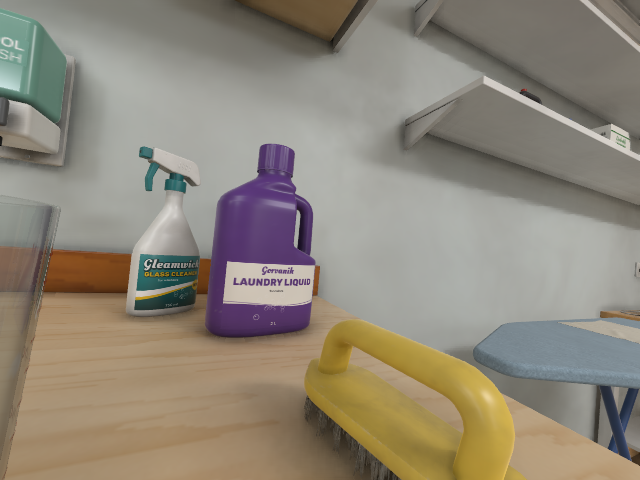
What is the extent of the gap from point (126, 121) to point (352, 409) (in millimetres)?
696

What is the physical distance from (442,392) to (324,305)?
19.90 inches

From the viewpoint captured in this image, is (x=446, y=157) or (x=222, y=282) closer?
(x=222, y=282)

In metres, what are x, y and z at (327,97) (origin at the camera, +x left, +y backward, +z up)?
(-0.021, -0.768, 0.405)

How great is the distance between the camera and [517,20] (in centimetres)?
88.4

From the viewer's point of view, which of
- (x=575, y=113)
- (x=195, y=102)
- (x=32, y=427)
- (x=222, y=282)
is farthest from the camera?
(x=575, y=113)

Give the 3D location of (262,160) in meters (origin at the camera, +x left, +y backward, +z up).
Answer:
(0.088, -0.415, 0.122)

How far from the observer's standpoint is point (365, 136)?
0.822 meters

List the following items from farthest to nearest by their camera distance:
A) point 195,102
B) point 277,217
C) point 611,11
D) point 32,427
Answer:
point 611,11 > point 195,102 > point 277,217 > point 32,427

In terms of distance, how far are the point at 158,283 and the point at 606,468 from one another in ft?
1.729

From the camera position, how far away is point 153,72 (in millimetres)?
596

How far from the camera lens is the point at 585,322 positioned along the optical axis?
37.76 inches

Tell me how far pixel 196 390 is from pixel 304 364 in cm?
11.7

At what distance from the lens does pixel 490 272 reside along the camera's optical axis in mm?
1068

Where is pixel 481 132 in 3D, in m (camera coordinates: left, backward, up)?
(-0.523, -0.875, 0.348)

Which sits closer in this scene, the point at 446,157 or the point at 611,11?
the point at 446,157

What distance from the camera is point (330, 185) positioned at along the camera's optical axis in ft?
2.549

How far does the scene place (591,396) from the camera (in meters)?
1.412

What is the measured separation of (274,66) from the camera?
705mm

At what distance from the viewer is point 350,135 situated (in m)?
0.801

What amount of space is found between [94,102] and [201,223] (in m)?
0.316

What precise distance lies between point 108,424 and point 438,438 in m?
0.218

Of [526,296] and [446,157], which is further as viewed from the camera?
[526,296]
